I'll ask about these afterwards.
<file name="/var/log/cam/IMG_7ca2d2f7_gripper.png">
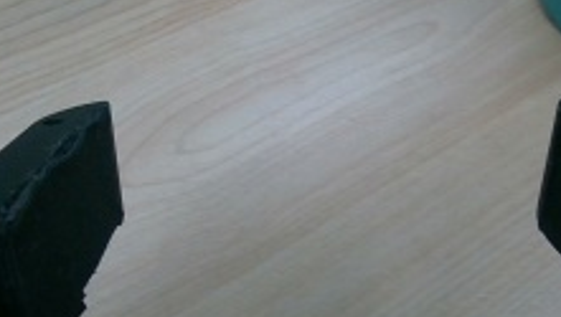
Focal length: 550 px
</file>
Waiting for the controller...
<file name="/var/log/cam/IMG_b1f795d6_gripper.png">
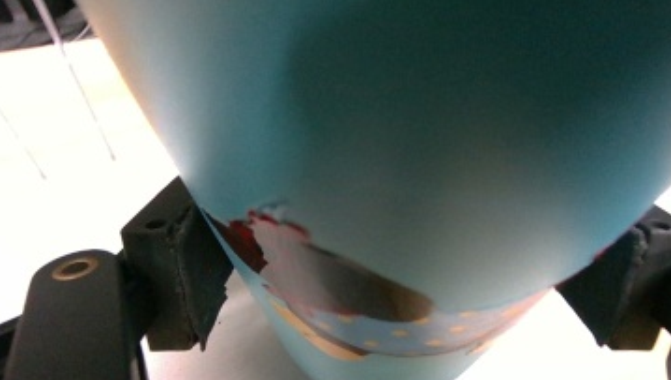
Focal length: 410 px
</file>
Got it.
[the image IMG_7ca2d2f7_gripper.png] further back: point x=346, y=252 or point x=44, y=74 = Point x=44, y=74
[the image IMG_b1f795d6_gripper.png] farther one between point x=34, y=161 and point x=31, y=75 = Point x=31, y=75
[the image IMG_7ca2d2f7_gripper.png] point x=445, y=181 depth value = 18 centimeters
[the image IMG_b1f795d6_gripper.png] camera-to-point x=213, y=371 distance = 15 centimeters
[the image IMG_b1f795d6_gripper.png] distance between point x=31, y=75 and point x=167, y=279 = 27 centimeters
